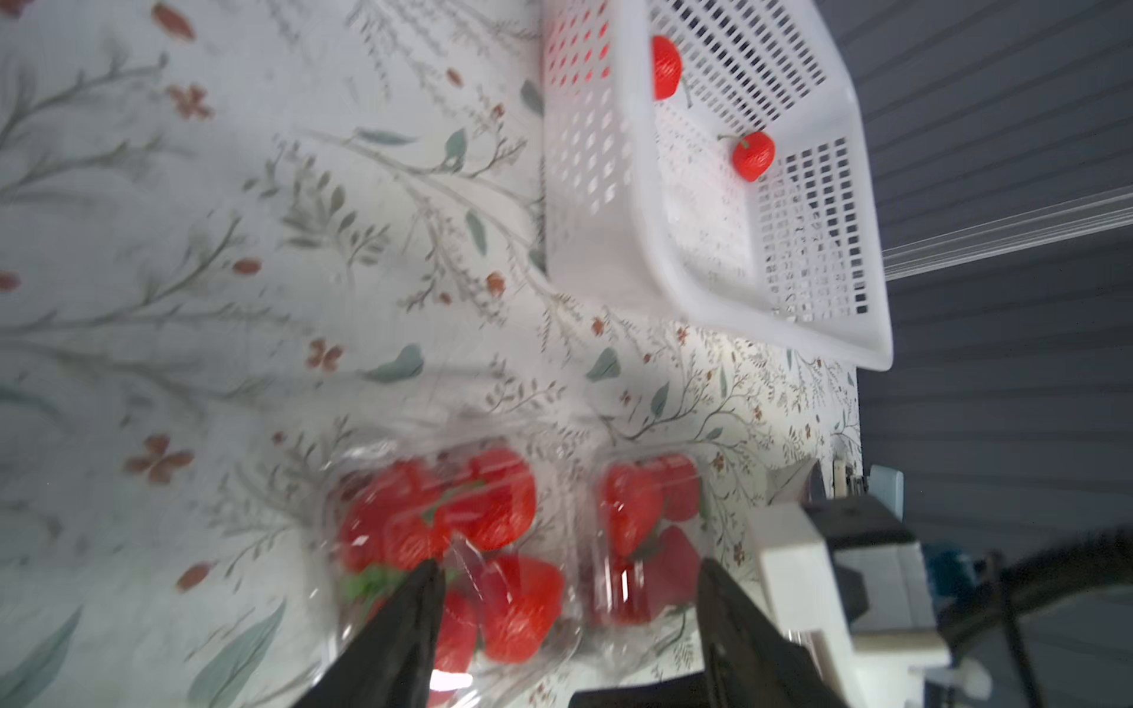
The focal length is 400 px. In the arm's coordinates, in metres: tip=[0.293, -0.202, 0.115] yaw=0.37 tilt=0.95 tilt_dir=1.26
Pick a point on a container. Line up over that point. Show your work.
Container: at (458, 495)
Spot straight below the gripper: (447, 536)
Gap right in the image ≈ 0.004 m
Gap up in the image ≈ 0.013 m
Image right, in the arm's axes = (cos(yaw), sin(yaw)) = (cos(0.37), sin(0.37)) = (0.932, 0.362)
Image up, in the arm's axes = (-sin(yaw), cos(yaw)) = (-0.362, 0.932)
Move = gap right × image right + gap up × image up = 0.004 × (0.932, 0.362) + 0.013 × (-0.362, 0.932) = (-0.001, 0.014) m
Goal = tip + move = (0.293, -0.202) + (-0.001, 0.014) = (0.292, -0.188) m
Distance to move = √((-0.001)² + 0.014²) = 0.014 m
Lined up before the move (within 0.02 m)? 0.014 < 0.02, so yes
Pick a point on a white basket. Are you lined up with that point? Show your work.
White basket: at (776, 271)
Spot straight below the gripper: (447, 536)
Gap right in the image ≈ 0.346 m
Gap up in the image ≈ 0.194 m
Image right, in the arm's axes = (cos(yaw), sin(yaw)) = (cos(0.37), sin(0.37)) = (0.932, 0.362)
Image up, in the arm's axes = (-sin(yaw), cos(yaw)) = (-0.362, 0.932)
Move = gap right × image right + gap up × image up = 0.346 × (0.932, 0.362) + 0.194 × (-0.362, 0.932) = (0.252, 0.306) m
Goal = tip + move = (0.293, -0.202) + (0.252, 0.306) = (0.545, 0.104) m
Distance to move = √(0.252² + 0.306²) = 0.396 m
Lined up (within 0.02 m)? 0.396 ≥ 0.02, so no
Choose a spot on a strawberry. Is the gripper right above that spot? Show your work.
Strawberry: at (667, 57)
Spot straight below the gripper: (447, 536)
Gap right in the image ≈ 0.142 m
Gap up in the image ≈ 0.287 m
Image right, in the arm's axes = (cos(yaw), sin(yaw)) = (cos(0.37), sin(0.37)) = (0.932, 0.362)
Image up, in the arm's axes = (-sin(yaw), cos(yaw)) = (-0.362, 0.932)
Move = gap right × image right + gap up × image up = 0.142 × (0.932, 0.362) + 0.287 × (-0.362, 0.932) = (0.028, 0.319) m
Goal = tip + move = (0.293, -0.202) + (0.028, 0.319) = (0.321, 0.117) m
Distance to move = √(0.028² + 0.319²) = 0.320 m
Lined up (within 0.02 m)? 0.320 ≥ 0.02, so no
